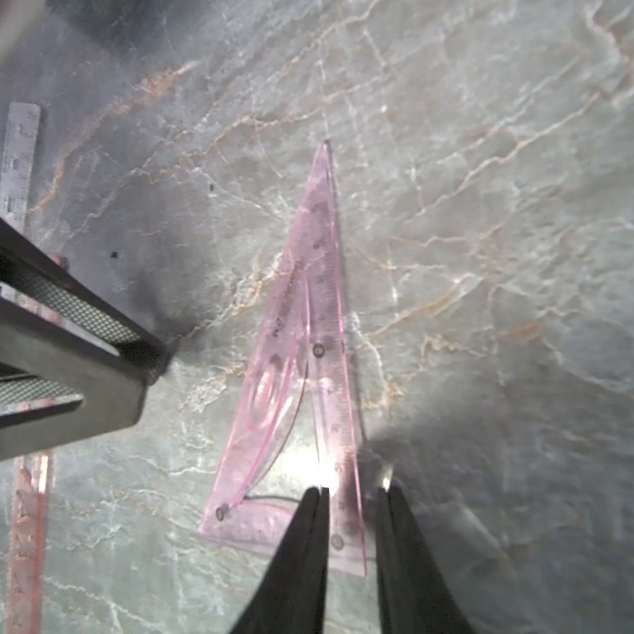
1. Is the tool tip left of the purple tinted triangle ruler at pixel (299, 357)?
No.
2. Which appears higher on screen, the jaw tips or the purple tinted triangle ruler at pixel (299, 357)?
The purple tinted triangle ruler at pixel (299, 357).
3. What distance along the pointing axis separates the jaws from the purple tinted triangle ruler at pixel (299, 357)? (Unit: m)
0.03
